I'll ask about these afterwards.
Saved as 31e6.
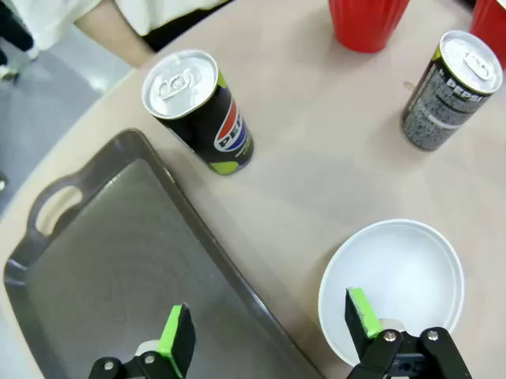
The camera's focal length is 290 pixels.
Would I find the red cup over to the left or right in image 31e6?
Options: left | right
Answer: right
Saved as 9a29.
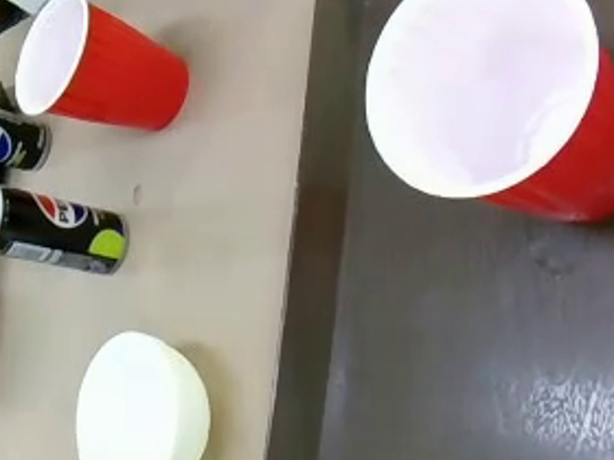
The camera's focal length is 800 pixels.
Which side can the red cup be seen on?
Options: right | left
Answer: left
